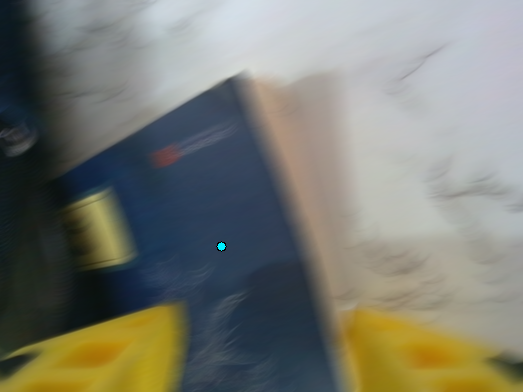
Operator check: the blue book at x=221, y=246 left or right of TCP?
Pretty sure it's left.
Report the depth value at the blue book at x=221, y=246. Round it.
Somewhere near 10 centimeters.
